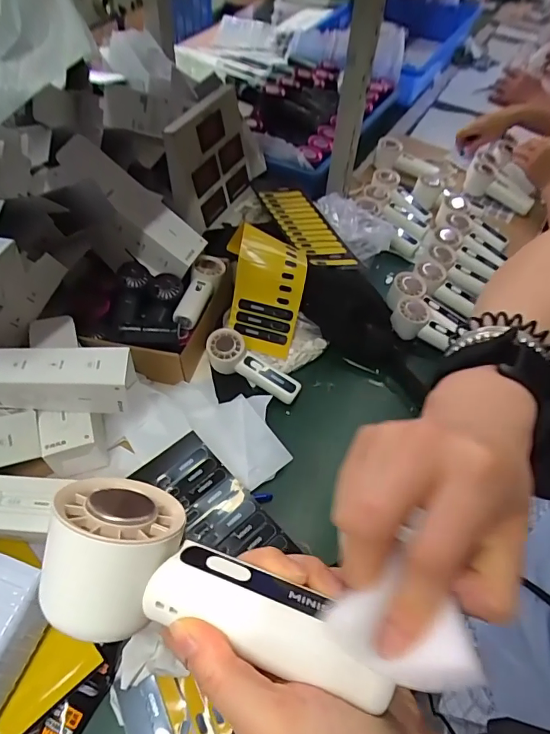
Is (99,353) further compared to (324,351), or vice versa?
(324,351)

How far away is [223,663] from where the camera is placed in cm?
15.7

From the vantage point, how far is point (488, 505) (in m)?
0.162

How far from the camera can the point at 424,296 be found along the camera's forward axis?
822mm

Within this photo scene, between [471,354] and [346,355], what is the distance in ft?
1.636

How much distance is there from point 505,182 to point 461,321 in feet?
1.540

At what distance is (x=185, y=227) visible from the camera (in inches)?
29.29

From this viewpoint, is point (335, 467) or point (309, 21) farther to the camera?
point (309, 21)

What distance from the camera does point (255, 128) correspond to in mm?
1090

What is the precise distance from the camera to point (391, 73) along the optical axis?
1451 millimetres

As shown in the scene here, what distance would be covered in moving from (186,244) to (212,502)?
1.351 feet

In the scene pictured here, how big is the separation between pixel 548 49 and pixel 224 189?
133.1 centimetres

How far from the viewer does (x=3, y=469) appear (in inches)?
20.53

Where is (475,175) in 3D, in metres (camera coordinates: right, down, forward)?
(0.452, -0.426, 1.093)

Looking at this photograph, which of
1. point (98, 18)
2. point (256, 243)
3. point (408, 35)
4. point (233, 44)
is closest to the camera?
point (98, 18)

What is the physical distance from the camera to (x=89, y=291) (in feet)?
2.508

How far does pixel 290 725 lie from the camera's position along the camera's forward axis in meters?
0.146

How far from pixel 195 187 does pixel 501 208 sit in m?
0.704

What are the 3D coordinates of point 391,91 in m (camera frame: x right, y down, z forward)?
(0.308, -0.728, 1.307)

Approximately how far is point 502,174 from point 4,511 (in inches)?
45.44

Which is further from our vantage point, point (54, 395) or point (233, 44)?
point (233, 44)

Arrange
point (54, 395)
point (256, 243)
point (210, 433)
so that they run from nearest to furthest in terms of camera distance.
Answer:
1. point (54, 395)
2. point (210, 433)
3. point (256, 243)

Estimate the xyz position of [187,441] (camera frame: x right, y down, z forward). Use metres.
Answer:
(-0.121, 0.104, 0.611)
